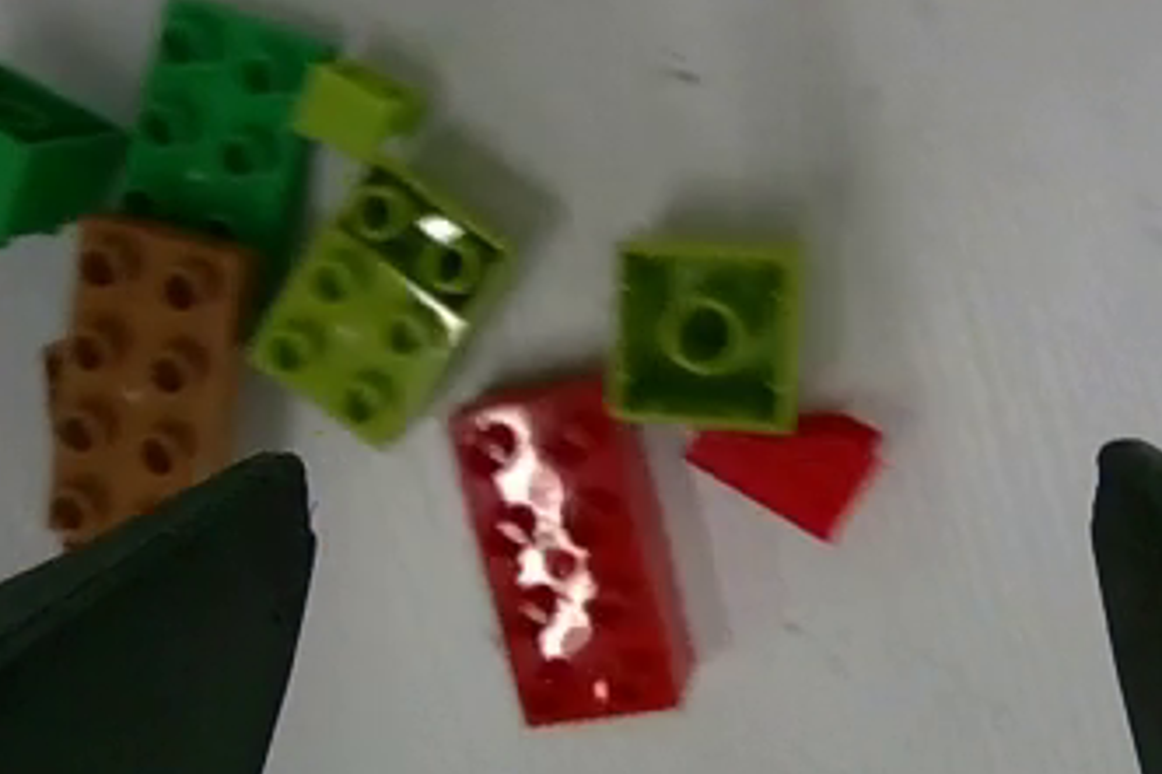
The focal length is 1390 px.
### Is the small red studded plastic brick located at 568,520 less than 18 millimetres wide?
no

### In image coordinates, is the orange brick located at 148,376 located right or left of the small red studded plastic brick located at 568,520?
left

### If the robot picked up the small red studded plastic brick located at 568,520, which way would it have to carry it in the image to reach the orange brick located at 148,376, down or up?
up

